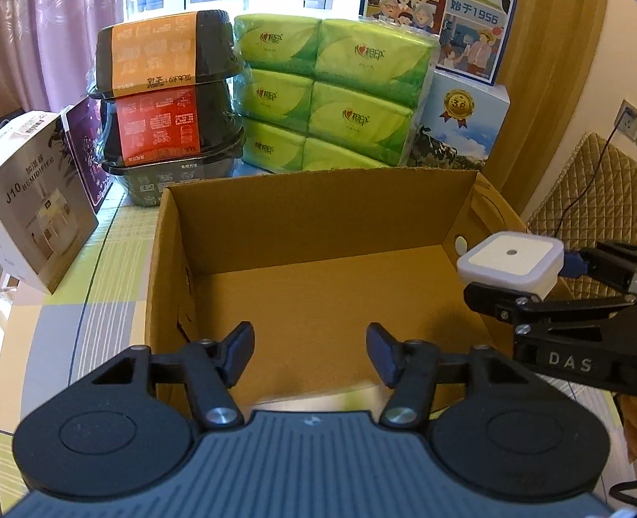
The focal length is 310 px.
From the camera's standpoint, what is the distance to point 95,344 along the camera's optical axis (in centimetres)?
25.8

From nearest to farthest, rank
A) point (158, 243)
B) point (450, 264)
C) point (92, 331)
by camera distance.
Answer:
point (158, 243) → point (92, 331) → point (450, 264)

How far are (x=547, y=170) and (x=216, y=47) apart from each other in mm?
971

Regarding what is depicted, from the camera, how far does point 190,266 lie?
1.028 ft

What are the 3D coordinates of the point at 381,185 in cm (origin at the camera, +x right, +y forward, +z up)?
(6.3, 29.7, 7.3)

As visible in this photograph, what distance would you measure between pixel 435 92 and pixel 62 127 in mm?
499

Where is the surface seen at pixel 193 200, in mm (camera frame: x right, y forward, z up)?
(-109, 249, 51)

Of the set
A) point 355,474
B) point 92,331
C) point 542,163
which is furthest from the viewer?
point 542,163

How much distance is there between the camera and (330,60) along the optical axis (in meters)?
0.307

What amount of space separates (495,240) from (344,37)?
0.270 metres

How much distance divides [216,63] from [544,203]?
912 millimetres

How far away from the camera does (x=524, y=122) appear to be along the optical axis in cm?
58.8

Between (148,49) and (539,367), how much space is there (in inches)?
16.34

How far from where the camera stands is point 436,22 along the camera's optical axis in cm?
31.2

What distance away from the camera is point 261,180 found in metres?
0.257

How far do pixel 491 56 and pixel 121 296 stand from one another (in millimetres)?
601

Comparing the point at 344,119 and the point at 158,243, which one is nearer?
the point at 158,243

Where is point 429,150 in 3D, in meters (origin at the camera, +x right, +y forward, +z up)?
(0.178, 0.446, 0.171)

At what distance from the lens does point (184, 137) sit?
12.70 inches

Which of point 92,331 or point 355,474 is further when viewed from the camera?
point 92,331

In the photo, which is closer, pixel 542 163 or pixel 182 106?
pixel 182 106

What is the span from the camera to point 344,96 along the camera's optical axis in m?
0.333

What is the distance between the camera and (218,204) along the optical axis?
0.262 metres
